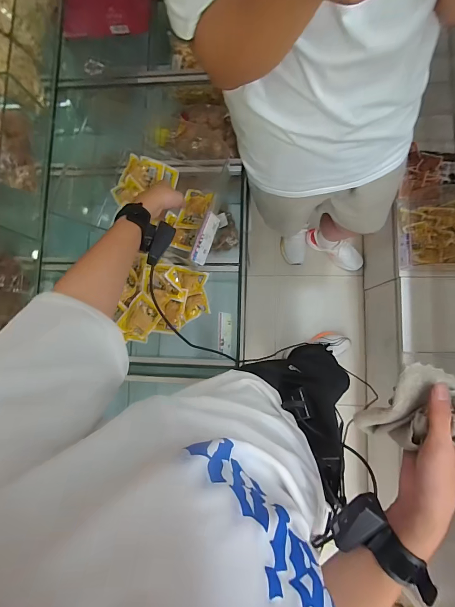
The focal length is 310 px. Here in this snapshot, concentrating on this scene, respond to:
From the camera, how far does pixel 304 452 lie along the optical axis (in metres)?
0.483

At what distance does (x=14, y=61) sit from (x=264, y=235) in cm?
103.7

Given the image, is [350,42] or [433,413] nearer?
[433,413]

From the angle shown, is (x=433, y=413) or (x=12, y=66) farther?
(x=12, y=66)

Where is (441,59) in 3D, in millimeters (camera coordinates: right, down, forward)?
(831, -949, 1216)

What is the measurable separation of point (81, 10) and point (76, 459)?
952 mm

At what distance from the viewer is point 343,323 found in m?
1.425

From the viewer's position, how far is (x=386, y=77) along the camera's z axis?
47.5 centimetres

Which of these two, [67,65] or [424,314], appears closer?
[67,65]

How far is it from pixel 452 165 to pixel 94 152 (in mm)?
1187

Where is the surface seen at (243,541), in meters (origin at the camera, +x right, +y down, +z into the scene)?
(0.011, 0.162, 0.212)

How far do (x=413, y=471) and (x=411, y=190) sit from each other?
1014 millimetres

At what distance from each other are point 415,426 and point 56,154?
104.6 centimetres

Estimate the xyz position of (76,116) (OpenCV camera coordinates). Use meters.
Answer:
(-0.425, -0.527, 0.879)

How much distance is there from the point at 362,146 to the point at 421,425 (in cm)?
52.1

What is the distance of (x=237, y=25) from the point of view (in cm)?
36.3

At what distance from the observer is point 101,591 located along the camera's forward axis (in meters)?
0.136

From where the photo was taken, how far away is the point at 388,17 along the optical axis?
408 millimetres

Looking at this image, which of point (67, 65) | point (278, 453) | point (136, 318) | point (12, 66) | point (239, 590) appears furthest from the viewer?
point (67, 65)

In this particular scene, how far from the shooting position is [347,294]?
1.424 metres

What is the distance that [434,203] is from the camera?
1.094 meters

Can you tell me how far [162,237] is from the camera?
504 millimetres

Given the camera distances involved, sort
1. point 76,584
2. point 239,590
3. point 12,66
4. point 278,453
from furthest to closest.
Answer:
point 12,66, point 278,453, point 239,590, point 76,584
